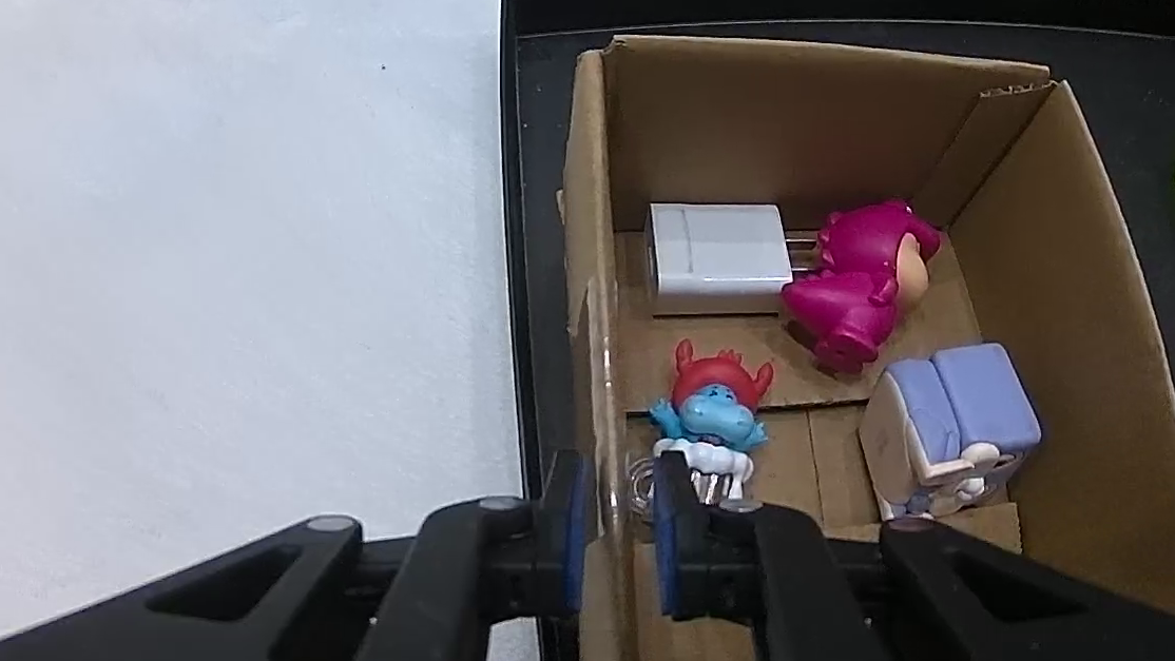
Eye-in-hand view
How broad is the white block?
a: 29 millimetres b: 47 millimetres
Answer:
b
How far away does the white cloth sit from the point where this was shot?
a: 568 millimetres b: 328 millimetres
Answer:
b
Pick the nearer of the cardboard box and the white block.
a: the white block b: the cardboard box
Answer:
b
